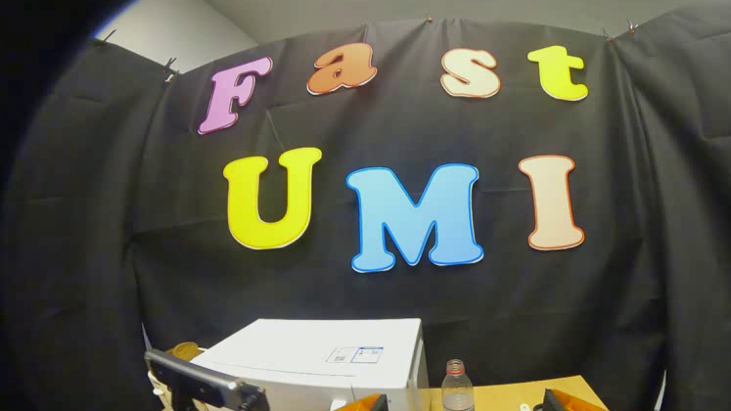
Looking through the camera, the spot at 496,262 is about 87.5 cm away.
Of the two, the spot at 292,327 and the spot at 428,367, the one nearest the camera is the spot at 292,327.
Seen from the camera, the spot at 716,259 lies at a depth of 45.7 cm.
